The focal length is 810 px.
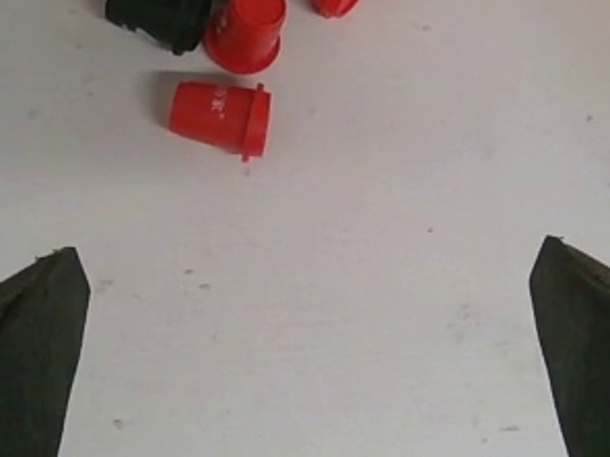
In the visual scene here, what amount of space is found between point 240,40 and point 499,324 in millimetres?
185

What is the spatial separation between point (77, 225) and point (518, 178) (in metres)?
0.222

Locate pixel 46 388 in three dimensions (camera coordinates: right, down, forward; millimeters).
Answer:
(-40, 24, 125)

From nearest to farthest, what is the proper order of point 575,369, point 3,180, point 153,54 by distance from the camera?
point 575,369
point 3,180
point 153,54

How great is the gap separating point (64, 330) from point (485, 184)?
12.32 inches

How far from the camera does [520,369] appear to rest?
40.3 centimetres

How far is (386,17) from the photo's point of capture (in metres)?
0.417

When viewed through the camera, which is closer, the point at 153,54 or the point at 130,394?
the point at 130,394

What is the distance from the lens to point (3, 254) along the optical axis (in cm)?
34.4

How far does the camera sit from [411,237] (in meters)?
0.400

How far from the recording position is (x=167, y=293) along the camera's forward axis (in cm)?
36.2

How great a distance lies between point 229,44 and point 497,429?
8.63 inches

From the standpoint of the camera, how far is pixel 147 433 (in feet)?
1.150

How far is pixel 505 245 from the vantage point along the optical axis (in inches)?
16.27

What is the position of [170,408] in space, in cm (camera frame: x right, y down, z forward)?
(-5.8, 7.7, 35.5)

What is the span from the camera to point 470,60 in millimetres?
427

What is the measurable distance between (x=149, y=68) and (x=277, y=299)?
0.124m

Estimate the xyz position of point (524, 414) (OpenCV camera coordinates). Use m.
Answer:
(0.103, 0.087, 0.400)

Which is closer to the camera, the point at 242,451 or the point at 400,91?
the point at 242,451

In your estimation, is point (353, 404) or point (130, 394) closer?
point (130, 394)

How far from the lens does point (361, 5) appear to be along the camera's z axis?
1.358 feet

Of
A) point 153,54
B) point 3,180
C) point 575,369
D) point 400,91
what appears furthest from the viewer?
point 400,91

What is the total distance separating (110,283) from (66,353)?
223 millimetres
